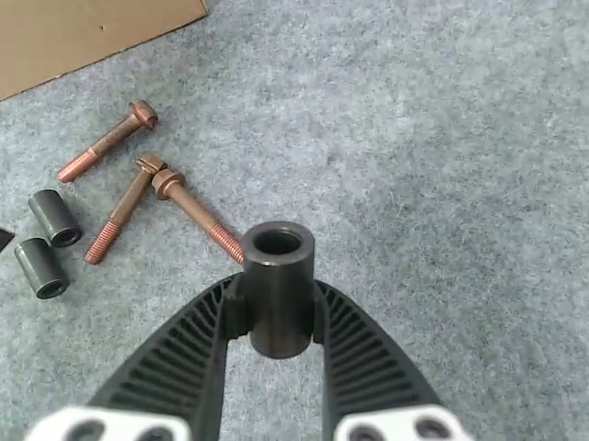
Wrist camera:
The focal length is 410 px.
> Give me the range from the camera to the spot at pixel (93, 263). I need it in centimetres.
Approximately 24.8 cm.
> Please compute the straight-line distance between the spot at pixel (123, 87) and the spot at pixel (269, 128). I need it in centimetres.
Around 11.3 cm, point to point.
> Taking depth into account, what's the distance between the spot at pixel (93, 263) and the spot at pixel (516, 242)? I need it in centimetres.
Around 23.8 cm.
